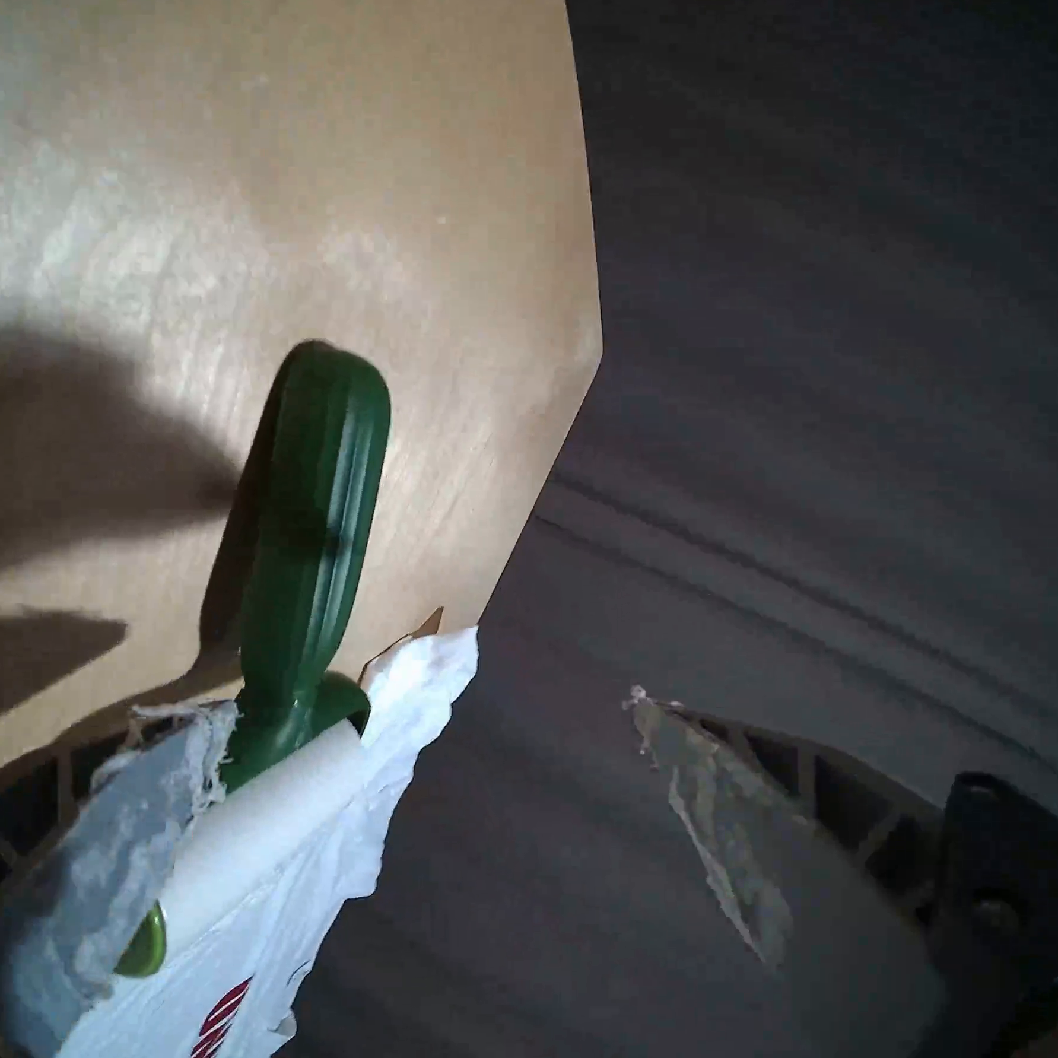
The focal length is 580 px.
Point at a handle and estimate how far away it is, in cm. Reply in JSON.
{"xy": [323, 534], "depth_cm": 14.1}
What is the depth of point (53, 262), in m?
0.079
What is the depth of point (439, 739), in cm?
113.8
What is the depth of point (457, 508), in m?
0.313
